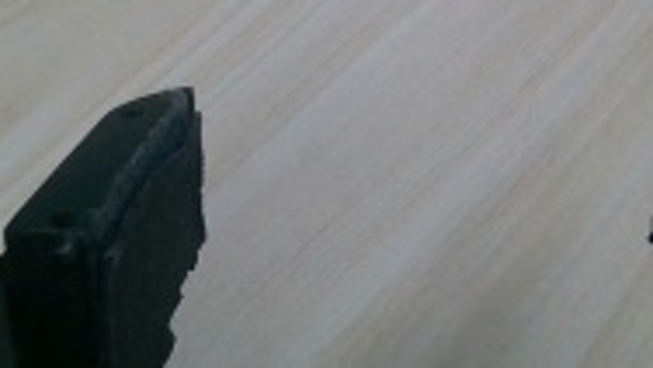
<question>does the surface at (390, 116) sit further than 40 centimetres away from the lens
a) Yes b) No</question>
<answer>b</answer>
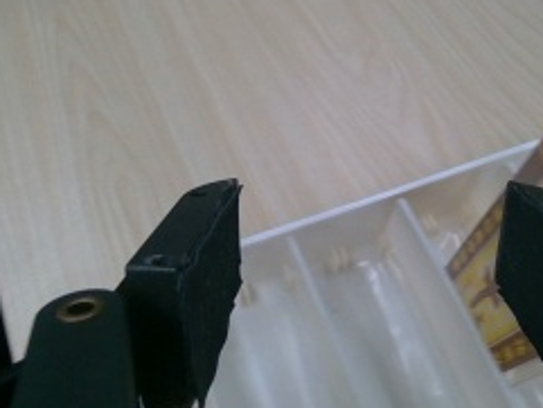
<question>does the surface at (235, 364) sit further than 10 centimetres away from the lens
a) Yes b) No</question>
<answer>a</answer>
